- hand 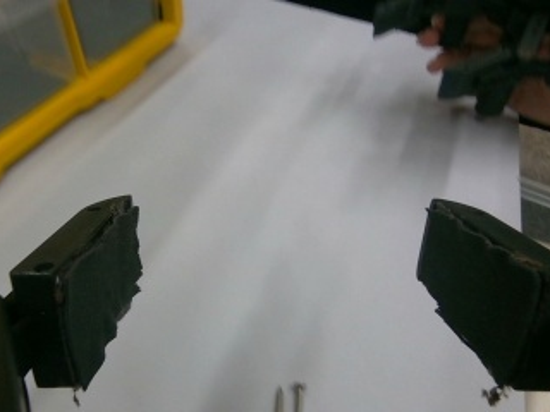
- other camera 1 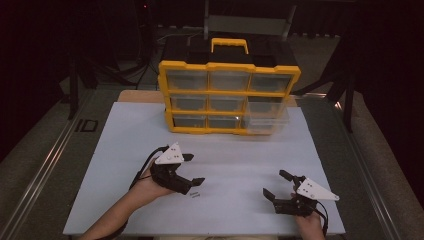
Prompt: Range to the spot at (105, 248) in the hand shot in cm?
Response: 7.7 centimeters

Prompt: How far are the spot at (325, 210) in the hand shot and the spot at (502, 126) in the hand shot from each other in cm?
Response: 21.1 centimeters

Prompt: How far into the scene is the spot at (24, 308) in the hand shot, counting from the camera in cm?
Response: 6.1 centimeters

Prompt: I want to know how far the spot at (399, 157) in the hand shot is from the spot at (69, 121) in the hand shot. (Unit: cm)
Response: 27.7 centimeters

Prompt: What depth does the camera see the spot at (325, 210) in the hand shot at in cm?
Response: 27.5 centimeters

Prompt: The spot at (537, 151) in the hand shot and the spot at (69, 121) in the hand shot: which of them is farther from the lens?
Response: the spot at (537, 151) in the hand shot

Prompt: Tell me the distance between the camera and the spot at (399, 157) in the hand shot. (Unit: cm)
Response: 32.1 centimeters

